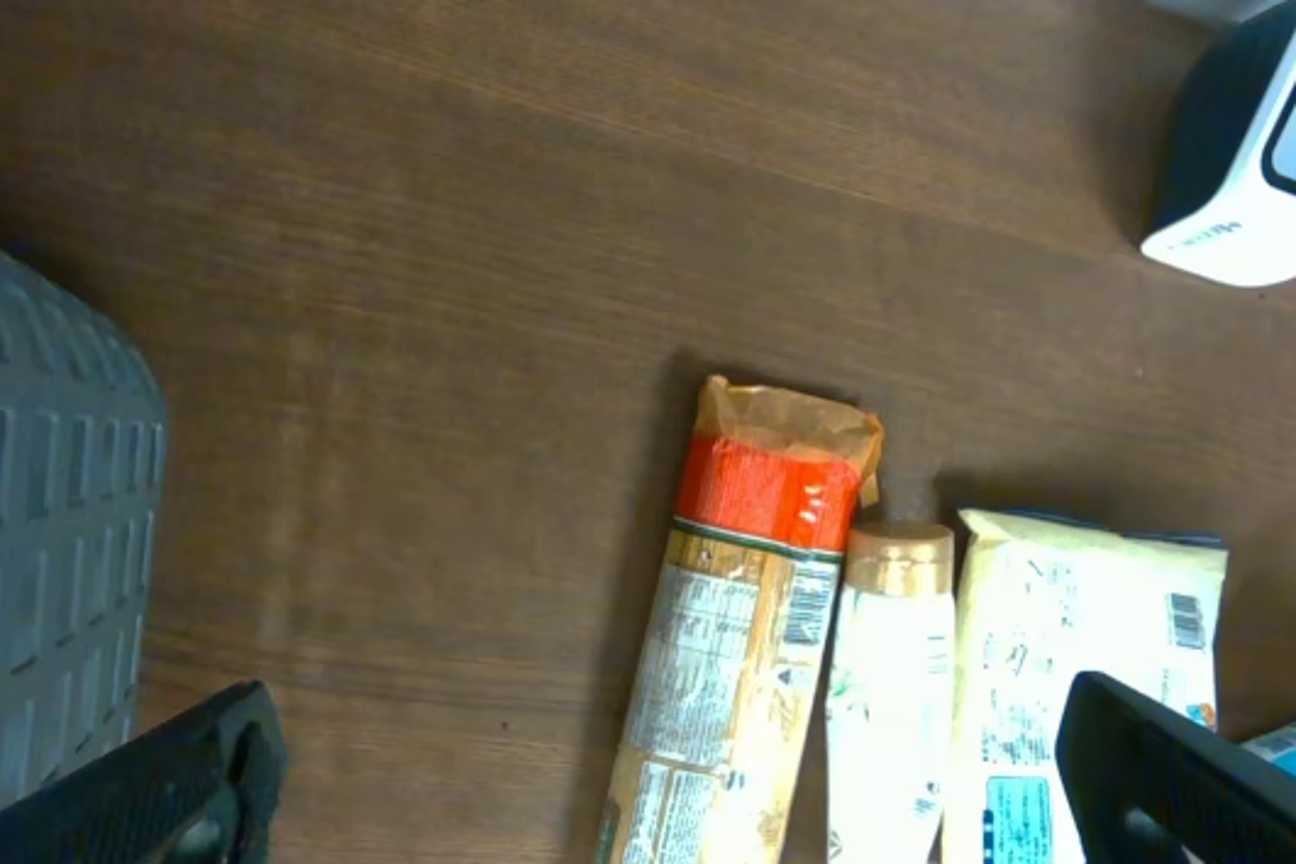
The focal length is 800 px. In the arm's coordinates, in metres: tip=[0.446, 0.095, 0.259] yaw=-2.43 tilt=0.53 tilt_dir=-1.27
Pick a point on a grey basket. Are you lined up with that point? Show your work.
Grey basket: at (30, 438)
Where the gripper would land: (537, 528)
Error right in the picture ≈ -0.130 m
Error up in the picture ≈ 0.036 m
Picture right, in the arm's axes = (cos(yaw), sin(yaw)) = (cos(-2.43), sin(-2.43)) = (-0.757, -0.653)
Picture up, in the arm's axes = (-sin(yaw), cos(yaw)) = (0.653, -0.757)
Move = error right * picture right + error up * picture up = -0.130 * (-0.757, -0.653) + 0.036 * (0.653, -0.757) = (0.122, 0.058) m
Goal = tip + move = (0.446, 0.095) + (0.122, 0.058) = (0.568, 0.153) m
Length of the move = sqrt(0.122^2 + 0.058^2) = 0.135 m
Lined up (within 0.02 m)? 0.135 >= 0.02, so no
